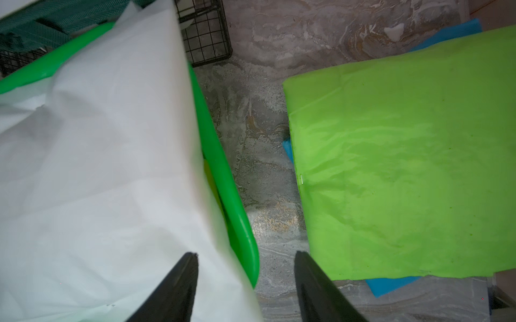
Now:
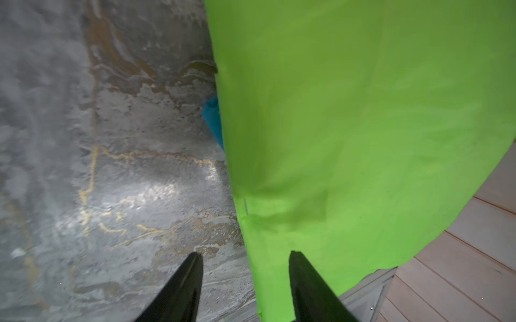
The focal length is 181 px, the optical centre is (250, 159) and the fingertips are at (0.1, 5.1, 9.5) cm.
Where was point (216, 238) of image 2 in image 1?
[287, 218]
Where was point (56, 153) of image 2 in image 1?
[230, 160]
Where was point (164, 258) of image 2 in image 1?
[259, 222]
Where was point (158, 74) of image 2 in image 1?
[266, 131]
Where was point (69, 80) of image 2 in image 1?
[239, 135]
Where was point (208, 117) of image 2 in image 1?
[285, 146]
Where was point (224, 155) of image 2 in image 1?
[292, 165]
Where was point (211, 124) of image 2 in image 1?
[286, 149]
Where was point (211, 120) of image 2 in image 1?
[286, 147]
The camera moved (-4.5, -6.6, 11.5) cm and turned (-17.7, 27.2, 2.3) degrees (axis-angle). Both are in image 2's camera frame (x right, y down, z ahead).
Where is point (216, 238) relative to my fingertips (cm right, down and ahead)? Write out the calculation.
In image 1: (287, 218)
Lens distortion: small
With the camera's turn undone = (287, 218) rotated by (17.7, -27.2, -2.3) degrees = (200, 160)
Shift in y = 160 - 238 = -78 px
Pixels from centre = 160 - 159 = 1 px
Depth = (focal length × move down - pixels from centre × move ahead) / shift = (181 × (-6.6) - 1 × 11.5) / (-78) = (-1194.6 - 11.5) / (-78) = -1206.1 / (-78) = 15.5 cm
Right of the camera ≈ -2.9 cm
Down from the camera ≈ 6.3 cm
From the fingertips = (right, down, depth) - fingertips = (-2.9, 6.3, 15.5) - (0.1, 5.1, 9.5) = (-3.0, 1.2, 6.0) cm
Would the fingertips close on that exact spot? no
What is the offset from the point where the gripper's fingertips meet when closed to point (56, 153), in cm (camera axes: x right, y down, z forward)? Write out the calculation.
In image 1: (230, 160)
Lens distortion: small
With the camera's turn undone = (230, 160) rotated by (17.7, -27.2, -2.3) degrees = (124, 99)
Shift in x = 124 - 56 = 68 px
Pixels from centre = 124 - 250 = -126 px
Depth = (focal length × move right - pixels from centre × move ahead) / shift = (181 × (-4.5) - (-126) × 11.5) / 68 = (-814.5 - (-1449)) / 68 = 634.5 / 68 = 9.3 cm
Right of the camera = (x - centre x) × depth / focal length = (56 - 250) × 9.3 / 181 = -10.0 cm
Down from the camera = (y - centre y) × depth / focal length = (153 - 159) × 9.3 / 181 = -0.3 cm
From the fingertips = (right, down, depth) - fingertips = (-10.0, -0.3, 9.3) - (0.1, 5.1, 9.5) = (-10.1, -5.4, -0.2) cm
Would the fingertips close on that exact spot? no
